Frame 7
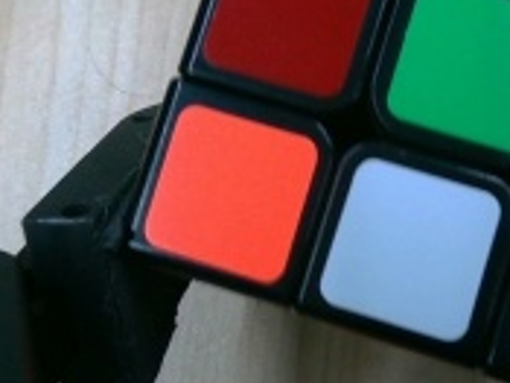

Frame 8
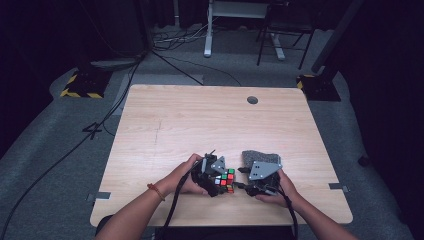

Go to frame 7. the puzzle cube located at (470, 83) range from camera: 54 mm
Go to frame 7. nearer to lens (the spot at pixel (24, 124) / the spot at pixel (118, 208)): The spot at pixel (118, 208)
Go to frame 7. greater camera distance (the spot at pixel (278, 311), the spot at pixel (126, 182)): The spot at pixel (278, 311)
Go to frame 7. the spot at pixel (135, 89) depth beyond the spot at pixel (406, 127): 80 mm
